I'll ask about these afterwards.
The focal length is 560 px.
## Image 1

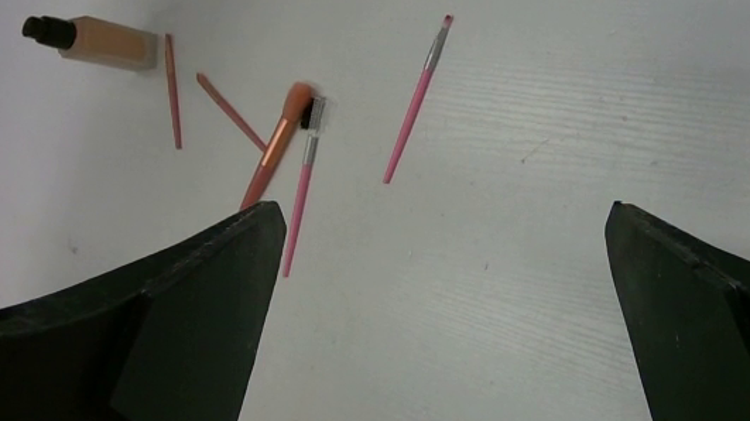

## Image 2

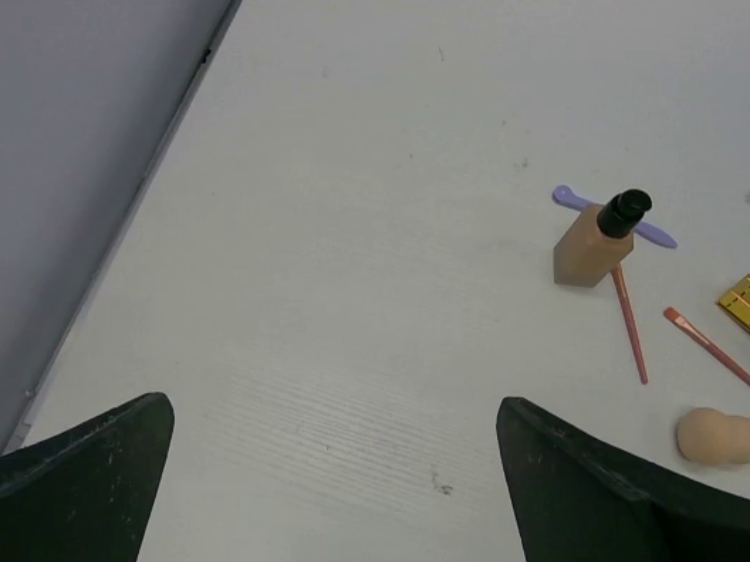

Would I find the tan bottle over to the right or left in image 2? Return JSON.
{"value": "right"}
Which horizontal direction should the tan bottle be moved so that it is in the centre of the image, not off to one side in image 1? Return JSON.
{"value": "right"}
